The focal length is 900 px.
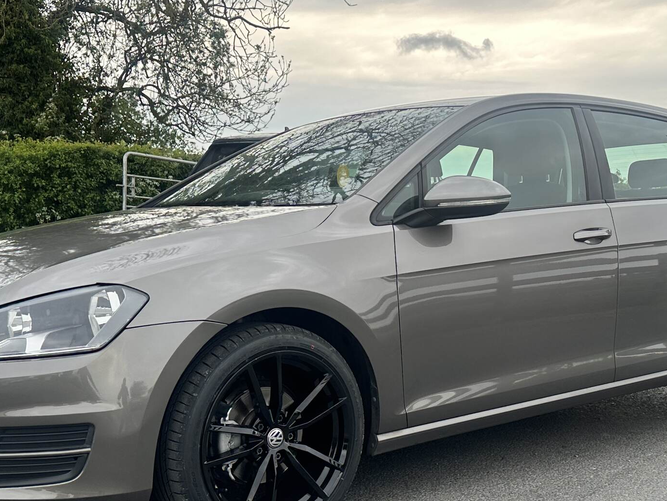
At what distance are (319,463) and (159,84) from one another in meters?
16.2

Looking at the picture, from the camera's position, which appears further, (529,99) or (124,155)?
(124,155)

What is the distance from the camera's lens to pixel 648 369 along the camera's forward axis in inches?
168

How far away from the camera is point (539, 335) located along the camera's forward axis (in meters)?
3.75

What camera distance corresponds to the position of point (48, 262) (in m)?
3.07

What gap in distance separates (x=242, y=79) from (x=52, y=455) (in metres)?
16.0

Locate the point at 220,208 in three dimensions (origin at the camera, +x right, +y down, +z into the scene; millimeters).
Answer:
(-460, -171, 3722)

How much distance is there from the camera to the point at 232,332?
3041 mm

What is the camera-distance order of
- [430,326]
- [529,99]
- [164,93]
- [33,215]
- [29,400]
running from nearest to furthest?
1. [29,400]
2. [430,326]
3. [529,99]
4. [33,215]
5. [164,93]

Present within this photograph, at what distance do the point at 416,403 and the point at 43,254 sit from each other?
1.47 metres

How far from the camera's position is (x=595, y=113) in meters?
4.34

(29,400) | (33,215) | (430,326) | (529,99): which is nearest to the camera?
(29,400)

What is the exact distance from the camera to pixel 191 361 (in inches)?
116

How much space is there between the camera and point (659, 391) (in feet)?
19.0

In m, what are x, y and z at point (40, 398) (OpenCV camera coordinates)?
(-0.88, 0.44, 2.73)

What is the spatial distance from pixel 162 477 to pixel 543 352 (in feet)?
5.61

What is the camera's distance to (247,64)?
17.8 meters

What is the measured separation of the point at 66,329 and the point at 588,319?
224cm

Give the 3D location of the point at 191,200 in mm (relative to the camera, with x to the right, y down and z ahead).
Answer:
(-644, -228, 4150)

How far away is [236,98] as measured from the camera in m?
18.6

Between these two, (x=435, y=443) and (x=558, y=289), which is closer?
(x=558, y=289)

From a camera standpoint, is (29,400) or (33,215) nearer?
(29,400)

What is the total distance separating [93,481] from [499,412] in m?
1.71
